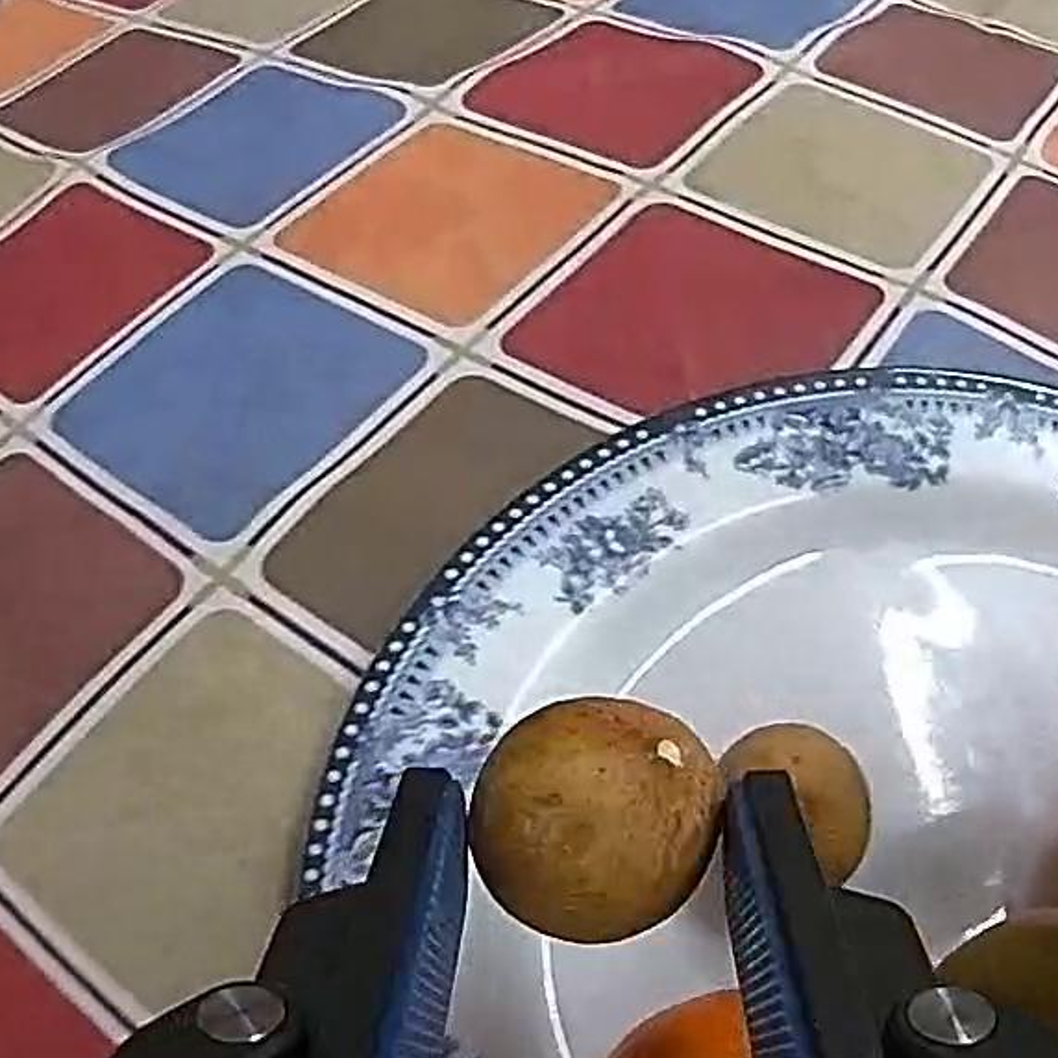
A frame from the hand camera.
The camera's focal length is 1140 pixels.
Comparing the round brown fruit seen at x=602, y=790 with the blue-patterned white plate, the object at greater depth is the blue-patterned white plate.
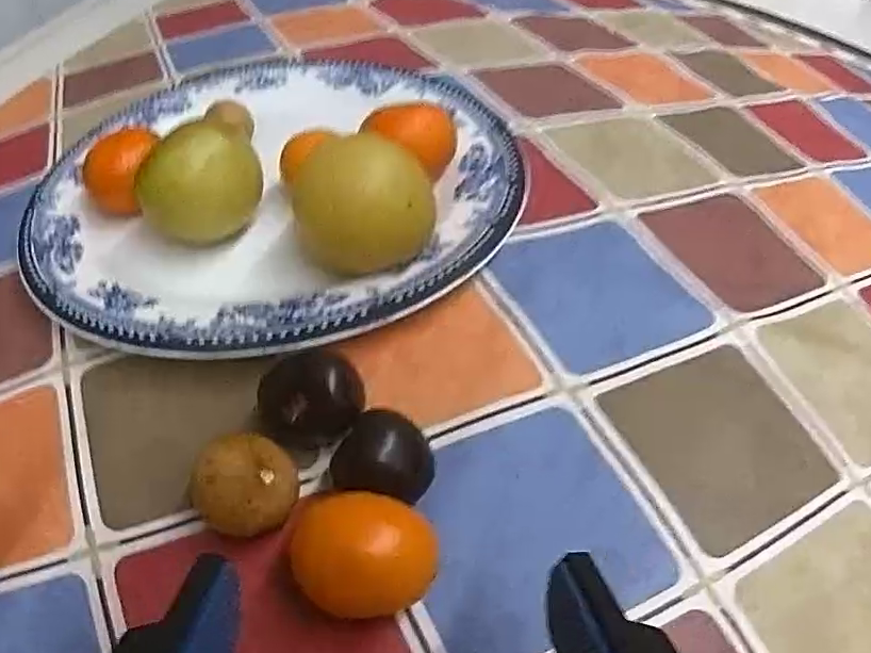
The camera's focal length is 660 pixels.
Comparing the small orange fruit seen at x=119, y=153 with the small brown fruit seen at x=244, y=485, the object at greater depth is the small orange fruit.
